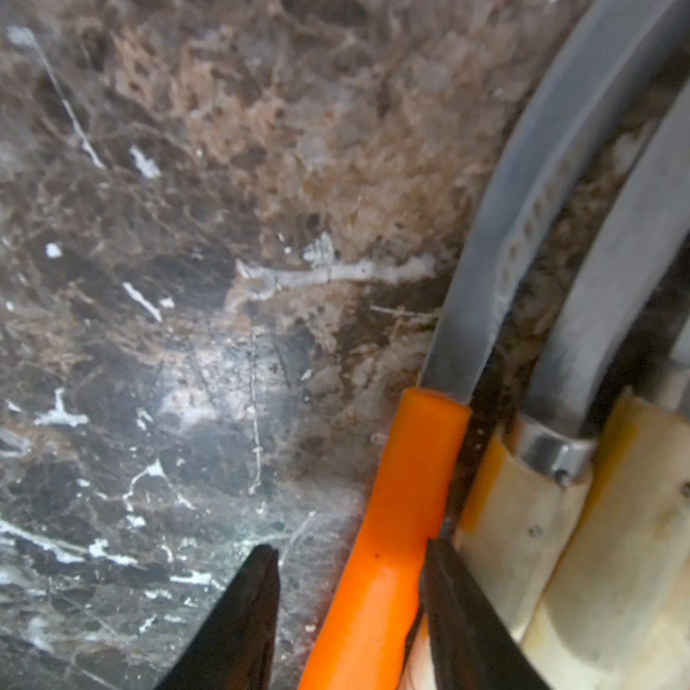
Question: Please report the distance between the lens and the wooden handle at column 662, row 458. Report lengths in millimetres.
Answer: 73 millimetres

Question: Please report the distance between the lens and the outermost orange handle at column 355, row 659. Report lengths in millimetres.
Answer: 101 millimetres

Question: wrist camera vertical offset from the gripper's centerline to the outermost orange handle at column 355, row 659
Report lengths in millimetres.
Answer: 27 millimetres down

Question: L/R offset to the wooden handle at column 662, row 458 from the tips, in millimetres?
Answer: 58 millimetres right

